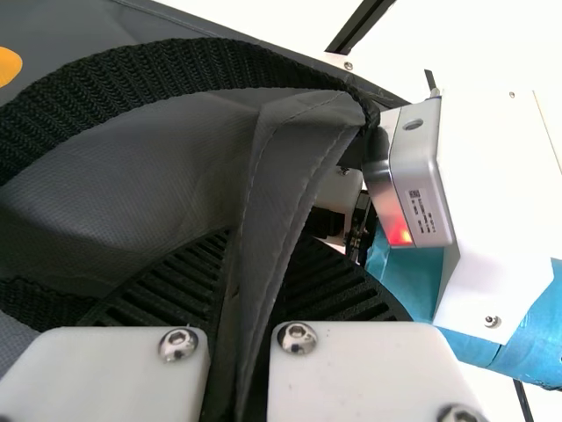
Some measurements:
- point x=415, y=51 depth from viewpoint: 0.52 m
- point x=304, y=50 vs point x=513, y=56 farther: Point x=513, y=56
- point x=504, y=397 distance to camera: 0.45 m
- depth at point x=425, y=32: 0.48 m
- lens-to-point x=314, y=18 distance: 0.42 m
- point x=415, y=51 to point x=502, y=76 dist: 0.24 m
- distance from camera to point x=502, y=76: 0.63 m
